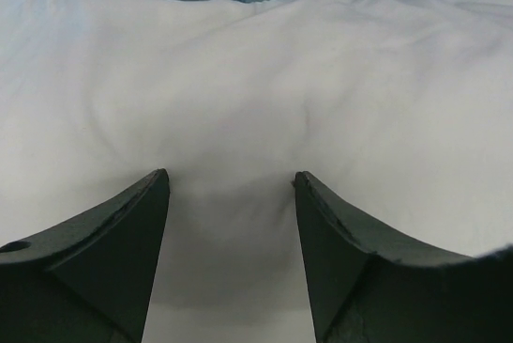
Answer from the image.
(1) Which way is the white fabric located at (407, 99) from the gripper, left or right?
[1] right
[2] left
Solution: 1
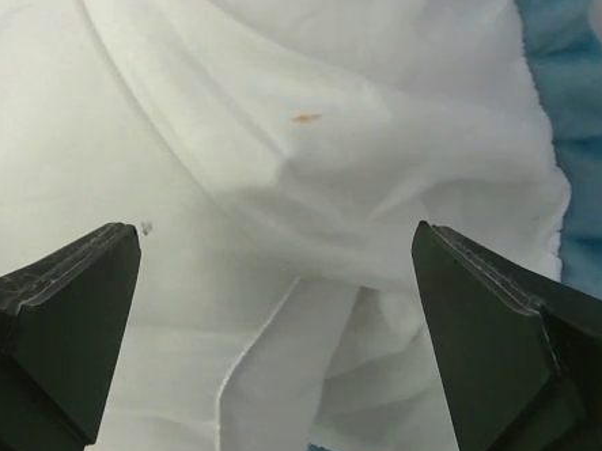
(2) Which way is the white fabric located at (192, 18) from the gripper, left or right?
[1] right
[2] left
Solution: 2
